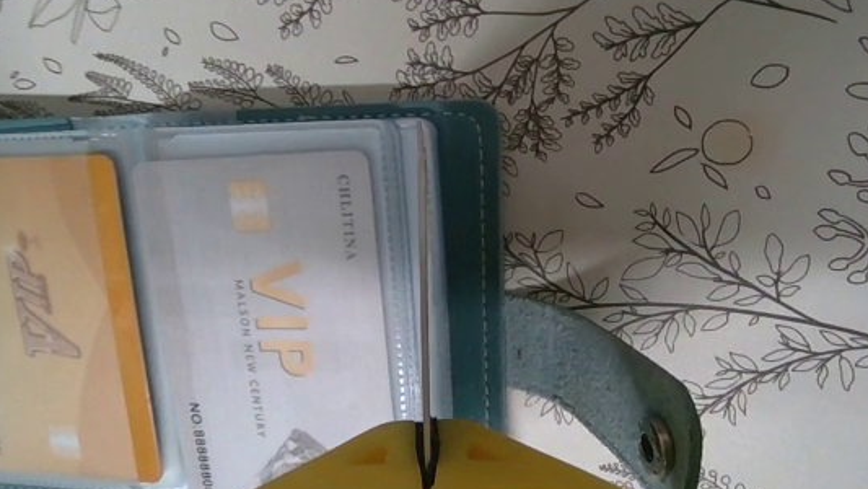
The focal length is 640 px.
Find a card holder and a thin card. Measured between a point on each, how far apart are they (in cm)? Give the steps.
Card holder: pixel (162, 305), depth ≈ 14.7 cm
Thin card: pixel (259, 243), depth ≈ 13.6 cm
Difference in the image plane ≈ 2.9 cm
Depth difference = 14.7 - 13.6 = 1.1 cm
Straight-line distance = √(difference in the image plane² + depth difference²) = √(2.9² + 1.1²) = 3.1 cm
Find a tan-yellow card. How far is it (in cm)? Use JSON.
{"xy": [28, 248], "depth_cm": 15.3}
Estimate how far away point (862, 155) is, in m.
0.115
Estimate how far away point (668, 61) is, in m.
0.120
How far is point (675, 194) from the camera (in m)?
0.125
